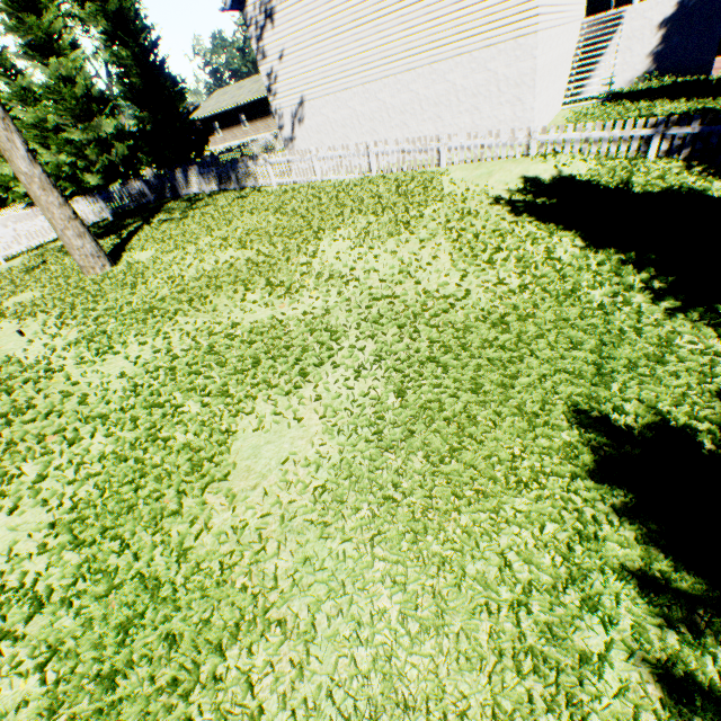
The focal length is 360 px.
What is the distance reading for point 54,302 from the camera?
30.0 ft

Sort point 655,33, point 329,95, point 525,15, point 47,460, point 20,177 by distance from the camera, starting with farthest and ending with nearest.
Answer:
point 655,33 → point 329,95 → point 525,15 → point 20,177 → point 47,460

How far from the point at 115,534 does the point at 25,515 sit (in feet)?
4.28

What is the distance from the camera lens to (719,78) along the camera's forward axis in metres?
12.3

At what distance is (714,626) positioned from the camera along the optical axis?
2291mm

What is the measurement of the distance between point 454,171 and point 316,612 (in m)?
11.3

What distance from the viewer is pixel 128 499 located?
3604 mm

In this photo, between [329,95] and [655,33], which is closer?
[329,95]

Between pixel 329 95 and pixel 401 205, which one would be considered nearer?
pixel 401 205

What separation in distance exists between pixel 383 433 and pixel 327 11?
49.1 feet

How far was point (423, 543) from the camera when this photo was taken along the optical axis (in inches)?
113

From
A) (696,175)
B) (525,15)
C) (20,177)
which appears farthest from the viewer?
(525,15)

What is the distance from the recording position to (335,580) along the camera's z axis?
2787mm

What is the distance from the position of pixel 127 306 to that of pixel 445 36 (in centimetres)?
1191

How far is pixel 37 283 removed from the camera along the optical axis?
11.4 m

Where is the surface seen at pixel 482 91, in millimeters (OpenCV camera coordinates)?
(3822, -8402, 11273)

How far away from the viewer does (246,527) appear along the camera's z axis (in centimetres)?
322

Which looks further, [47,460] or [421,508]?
[47,460]

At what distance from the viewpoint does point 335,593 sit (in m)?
2.69

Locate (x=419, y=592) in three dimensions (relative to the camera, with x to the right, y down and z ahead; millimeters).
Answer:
(437, 1710, 2662)

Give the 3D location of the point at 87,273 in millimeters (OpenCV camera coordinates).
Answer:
(-7898, -2524, 10422)

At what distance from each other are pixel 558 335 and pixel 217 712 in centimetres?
476

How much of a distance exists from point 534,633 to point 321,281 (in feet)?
18.4
